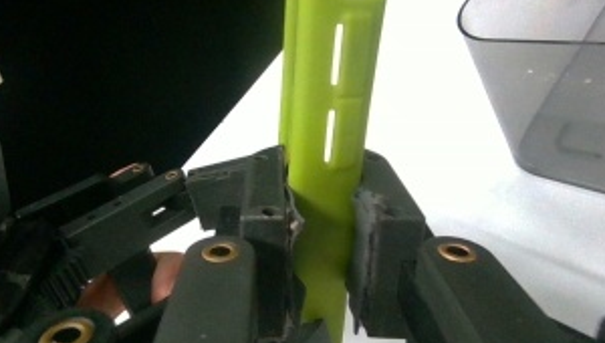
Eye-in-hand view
Q: depth from camera for point <311, 176>
A: Somewhere near 8.7 cm.
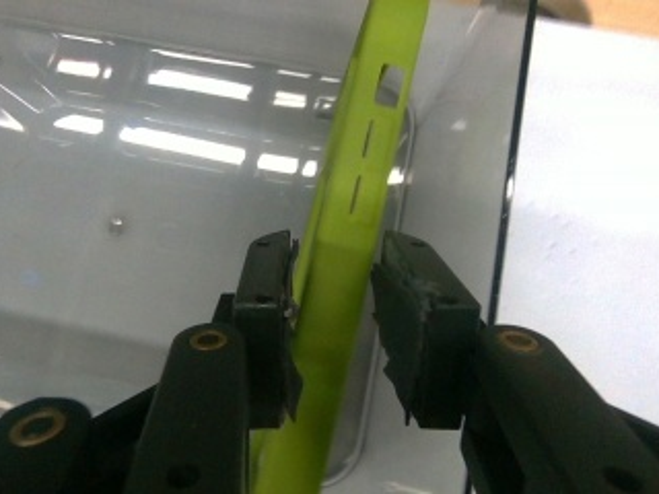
Q: depth from camera for point <392, 400>
A: Somewhere near 17.6 cm.
